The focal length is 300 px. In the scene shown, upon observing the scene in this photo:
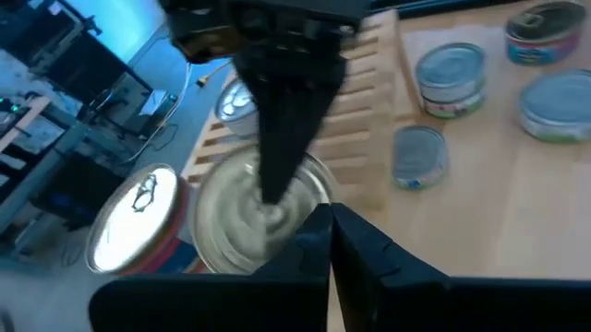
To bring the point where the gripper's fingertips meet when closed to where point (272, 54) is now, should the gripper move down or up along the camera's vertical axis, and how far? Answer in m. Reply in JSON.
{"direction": "up", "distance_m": 0.075}

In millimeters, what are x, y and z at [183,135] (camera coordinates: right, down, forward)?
(-1016, -300, 2637)

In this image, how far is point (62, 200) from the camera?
2307 mm

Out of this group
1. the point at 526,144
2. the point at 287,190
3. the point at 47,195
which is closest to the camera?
the point at 287,190

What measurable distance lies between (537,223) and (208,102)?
273.1 centimetres

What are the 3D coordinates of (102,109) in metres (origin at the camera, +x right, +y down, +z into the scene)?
(-2.180, -0.668, 3.308)

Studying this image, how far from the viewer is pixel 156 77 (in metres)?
3.652

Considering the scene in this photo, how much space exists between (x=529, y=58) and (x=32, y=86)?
3802 millimetres

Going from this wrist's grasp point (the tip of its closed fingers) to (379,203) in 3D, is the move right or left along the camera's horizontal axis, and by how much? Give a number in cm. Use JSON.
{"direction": "right", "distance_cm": 4.9}

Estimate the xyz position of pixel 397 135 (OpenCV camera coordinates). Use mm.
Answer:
(138, -47, 416)

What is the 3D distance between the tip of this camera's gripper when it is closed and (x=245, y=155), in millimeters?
98

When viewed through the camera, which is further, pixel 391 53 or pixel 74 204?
pixel 74 204

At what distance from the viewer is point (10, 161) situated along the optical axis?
2314 mm

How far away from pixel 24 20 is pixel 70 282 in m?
1.966

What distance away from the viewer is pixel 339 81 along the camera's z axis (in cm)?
14.9

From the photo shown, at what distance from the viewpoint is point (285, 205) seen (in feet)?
0.603

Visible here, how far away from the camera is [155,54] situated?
13.683ft

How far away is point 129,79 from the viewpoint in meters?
3.449

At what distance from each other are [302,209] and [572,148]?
0.337 metres

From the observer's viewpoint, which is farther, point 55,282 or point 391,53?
point 55,282

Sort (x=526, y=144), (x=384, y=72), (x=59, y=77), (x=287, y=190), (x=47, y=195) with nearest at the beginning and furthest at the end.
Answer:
(x=287, y=190), (x=384, y=72), (x=526, y=144), (x=47, y=195), (x=59, y=77)

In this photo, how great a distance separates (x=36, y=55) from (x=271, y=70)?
304.7 cm

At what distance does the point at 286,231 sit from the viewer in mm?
179

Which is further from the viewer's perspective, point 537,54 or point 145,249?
point 537,54

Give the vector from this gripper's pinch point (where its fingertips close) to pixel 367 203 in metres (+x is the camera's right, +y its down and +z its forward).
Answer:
(0.042, 0.007, 0.114)

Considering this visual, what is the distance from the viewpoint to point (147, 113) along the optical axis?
2.929 m

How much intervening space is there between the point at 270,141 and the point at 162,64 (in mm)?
4259
